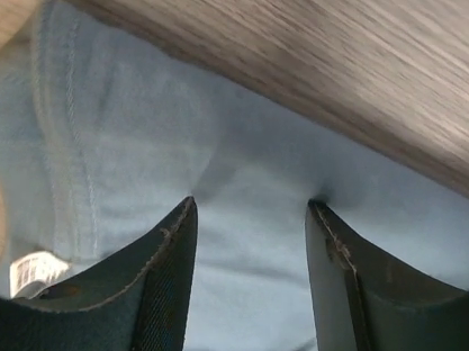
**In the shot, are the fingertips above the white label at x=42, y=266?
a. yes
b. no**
a. yes

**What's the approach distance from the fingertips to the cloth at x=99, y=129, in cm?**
2.1 cm

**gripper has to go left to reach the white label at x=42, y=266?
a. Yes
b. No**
a. Yes

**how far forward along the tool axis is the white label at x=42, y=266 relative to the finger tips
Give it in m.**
0.006 m

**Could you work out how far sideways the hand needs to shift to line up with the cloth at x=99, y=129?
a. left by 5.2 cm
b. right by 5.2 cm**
a. left by 5.2 cm

